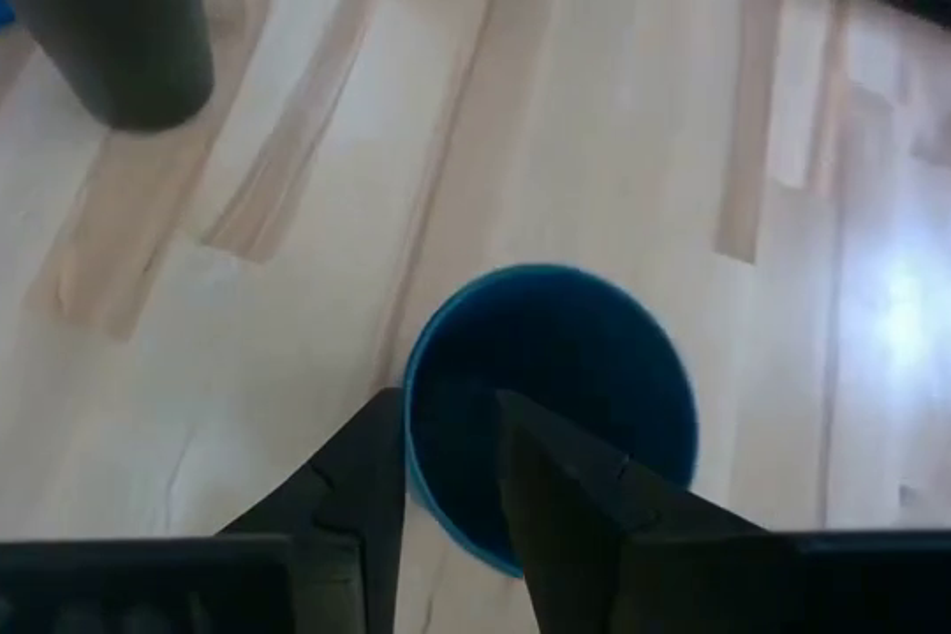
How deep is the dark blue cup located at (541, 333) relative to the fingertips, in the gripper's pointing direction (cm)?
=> roughly 8.3cm
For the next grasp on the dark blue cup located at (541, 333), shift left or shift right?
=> right
